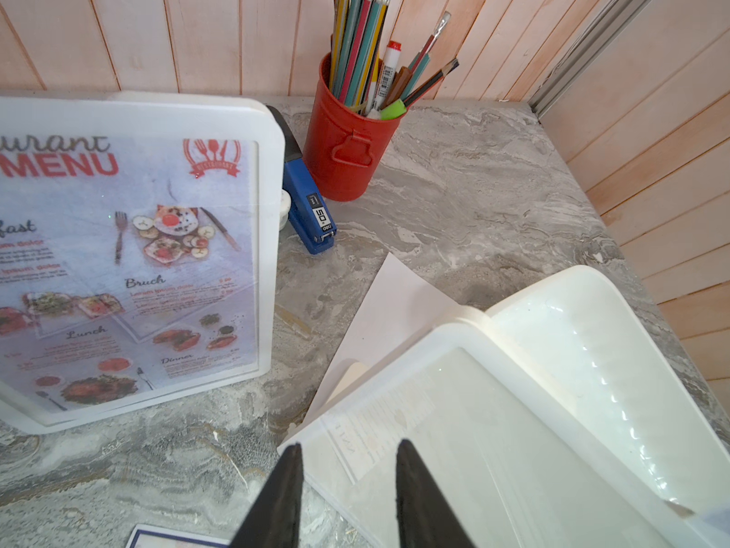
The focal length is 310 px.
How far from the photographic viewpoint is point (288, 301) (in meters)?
0.305

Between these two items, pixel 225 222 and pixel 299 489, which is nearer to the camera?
pixel 299 489

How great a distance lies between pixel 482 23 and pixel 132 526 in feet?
2.221

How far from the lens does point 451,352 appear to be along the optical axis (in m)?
0.117

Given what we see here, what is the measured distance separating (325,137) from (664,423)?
0.481 metres

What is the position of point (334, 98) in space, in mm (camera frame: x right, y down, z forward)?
(-29, -147, 278)

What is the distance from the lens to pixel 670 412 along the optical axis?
36.0 centimetres

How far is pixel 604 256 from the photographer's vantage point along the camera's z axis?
0.528m

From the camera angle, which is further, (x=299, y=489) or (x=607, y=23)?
(x=607, y=23)

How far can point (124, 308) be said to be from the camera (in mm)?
150

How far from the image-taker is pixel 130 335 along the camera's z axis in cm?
16.5

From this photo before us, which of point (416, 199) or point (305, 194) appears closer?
point (305, 194)

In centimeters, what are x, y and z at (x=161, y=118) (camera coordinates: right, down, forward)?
(-6.8, -4.9, 10.0)

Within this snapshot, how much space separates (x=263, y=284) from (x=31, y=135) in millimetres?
110

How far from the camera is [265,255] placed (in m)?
0.164

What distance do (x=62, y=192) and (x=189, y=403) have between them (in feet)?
0.629

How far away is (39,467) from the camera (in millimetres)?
196
